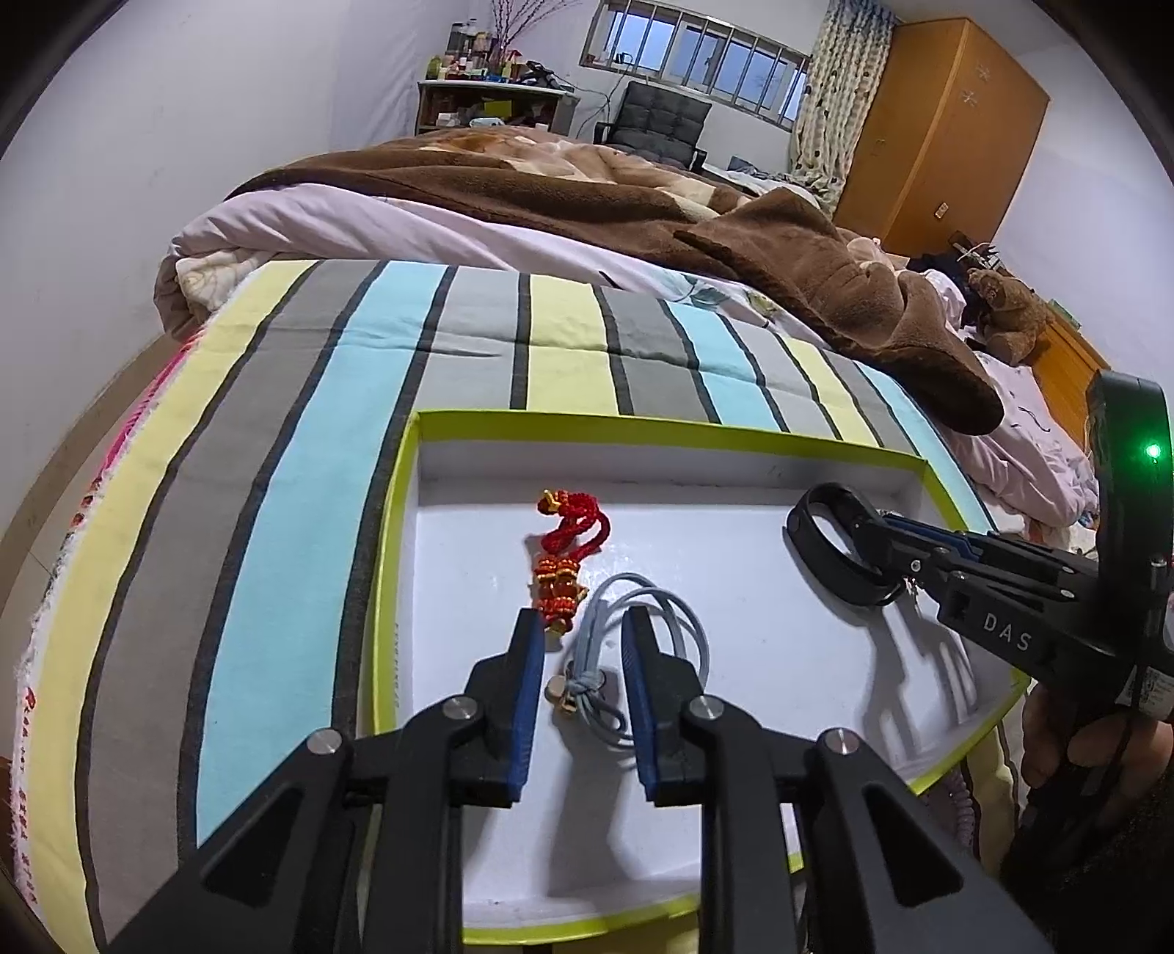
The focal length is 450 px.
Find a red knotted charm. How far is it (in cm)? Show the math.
Position in the image: (556, 571)
Edge pixels: (567, 631), (574, 492)
Size in the image = √((574 - 567)² + (631 - 492)²) = 139 px
Actual size ≈ 4.5 cm
Depth = focal length · actual size / size in the image = 450 · 4.5 / 139 = 14.6 cm
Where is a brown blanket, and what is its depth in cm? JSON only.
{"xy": [776, 243], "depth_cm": 55.6}
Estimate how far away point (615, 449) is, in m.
0.169
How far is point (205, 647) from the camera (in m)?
0.102
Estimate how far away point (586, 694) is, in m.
0.115
